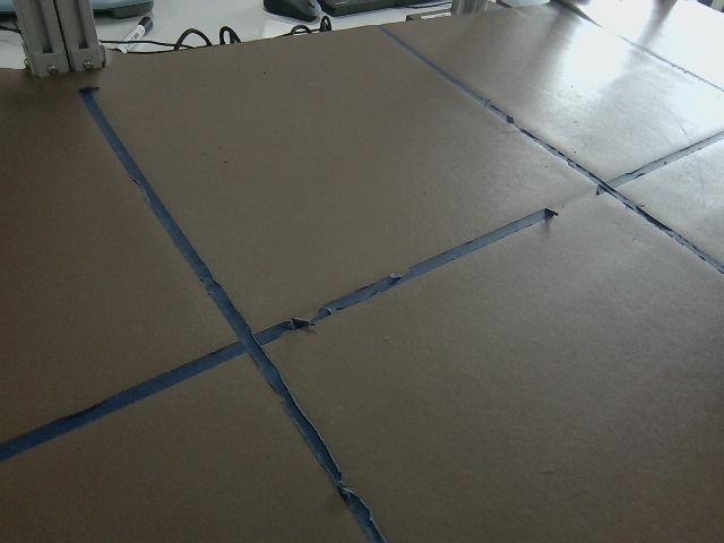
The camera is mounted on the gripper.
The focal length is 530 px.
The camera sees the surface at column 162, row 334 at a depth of 33.3 centimeters.
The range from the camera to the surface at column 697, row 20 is 99.2 centimeters.
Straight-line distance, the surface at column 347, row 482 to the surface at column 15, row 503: 16.4 centimeters.
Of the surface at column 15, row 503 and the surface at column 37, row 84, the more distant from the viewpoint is the surface at column 37, row 84.
